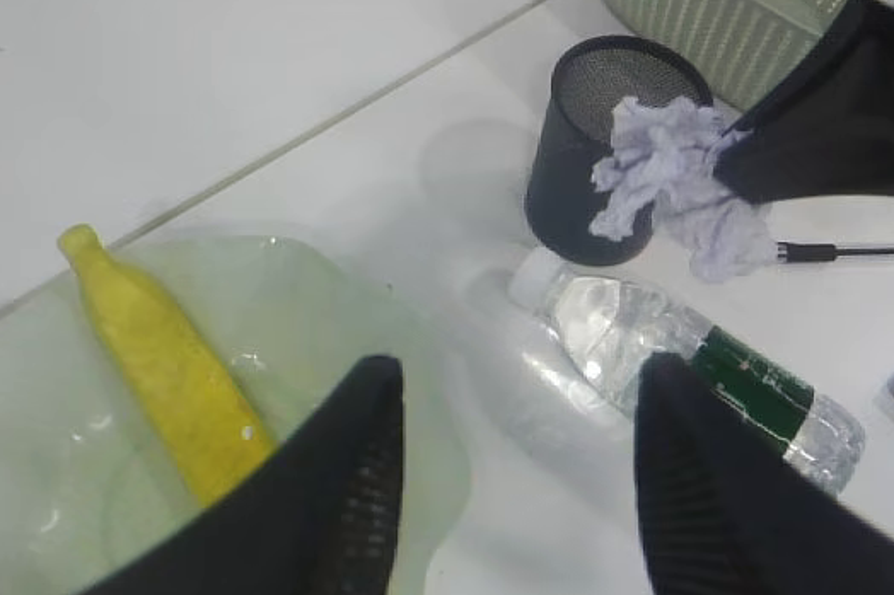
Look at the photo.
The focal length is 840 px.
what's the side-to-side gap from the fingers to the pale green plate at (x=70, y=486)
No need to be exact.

left by 0.19 m

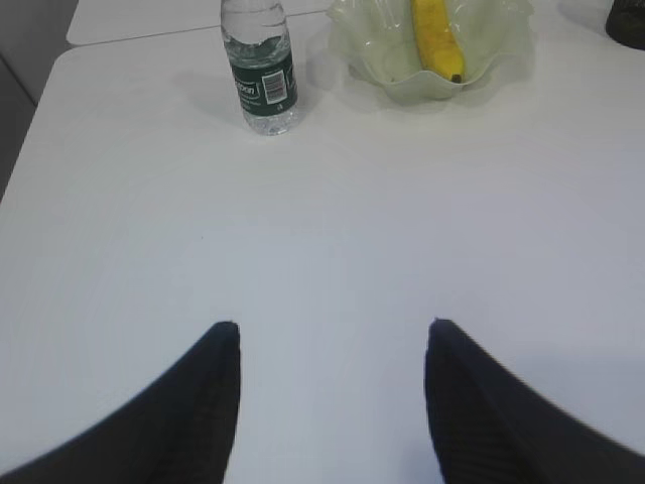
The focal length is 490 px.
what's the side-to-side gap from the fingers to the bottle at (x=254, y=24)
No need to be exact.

left by 0.06 m

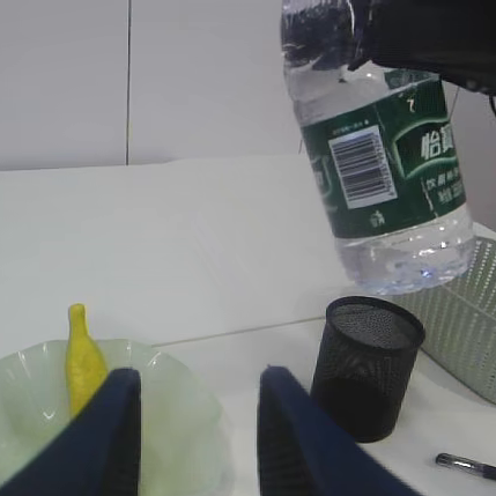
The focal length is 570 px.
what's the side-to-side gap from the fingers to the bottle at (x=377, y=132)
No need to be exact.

right by 0.08 m

